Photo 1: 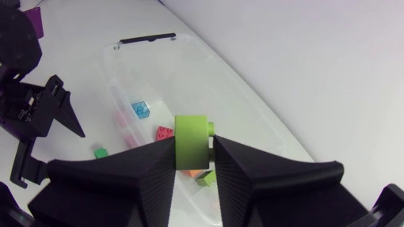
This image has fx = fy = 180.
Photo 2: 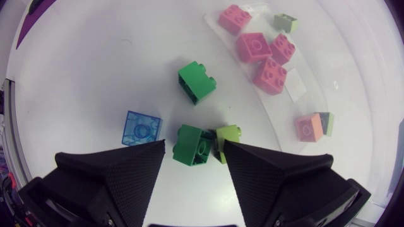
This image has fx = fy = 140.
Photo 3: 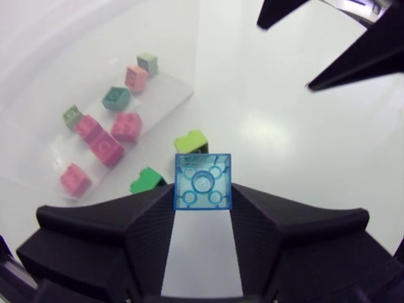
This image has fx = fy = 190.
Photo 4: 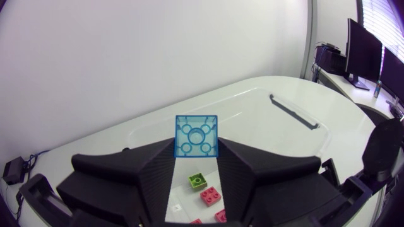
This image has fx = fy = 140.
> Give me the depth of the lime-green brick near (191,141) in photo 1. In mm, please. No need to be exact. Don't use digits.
Ninety-nine millimetres
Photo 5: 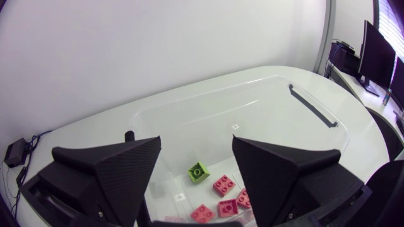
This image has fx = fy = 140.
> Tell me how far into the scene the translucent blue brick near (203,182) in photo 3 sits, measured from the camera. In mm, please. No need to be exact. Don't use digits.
One hundred six millimetres
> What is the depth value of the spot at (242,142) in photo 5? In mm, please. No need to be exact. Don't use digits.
Ninety-one millimetres
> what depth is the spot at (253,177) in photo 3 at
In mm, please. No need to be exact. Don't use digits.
Two hundred six millimetres
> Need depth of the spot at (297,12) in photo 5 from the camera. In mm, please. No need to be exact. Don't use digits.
Six hundred eight millimetres
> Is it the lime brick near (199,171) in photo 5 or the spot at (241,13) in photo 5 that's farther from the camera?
The spot at (241,13) in photo 5
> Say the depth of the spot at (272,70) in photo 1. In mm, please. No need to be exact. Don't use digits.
Five hundred sixty-two millimetres
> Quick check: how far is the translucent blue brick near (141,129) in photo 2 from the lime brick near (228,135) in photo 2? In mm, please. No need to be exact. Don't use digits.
Seventy-six millimetres
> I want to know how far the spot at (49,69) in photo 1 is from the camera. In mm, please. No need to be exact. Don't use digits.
Three hundred twenty-eight millimetres
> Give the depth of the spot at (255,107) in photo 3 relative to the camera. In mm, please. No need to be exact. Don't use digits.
Two hundred fifty-one millimetres
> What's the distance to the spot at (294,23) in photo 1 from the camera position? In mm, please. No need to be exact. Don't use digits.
Four hundred forty-one millimetres
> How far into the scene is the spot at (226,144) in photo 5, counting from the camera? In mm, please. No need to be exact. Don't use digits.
Two hundred seventy-two millimetres
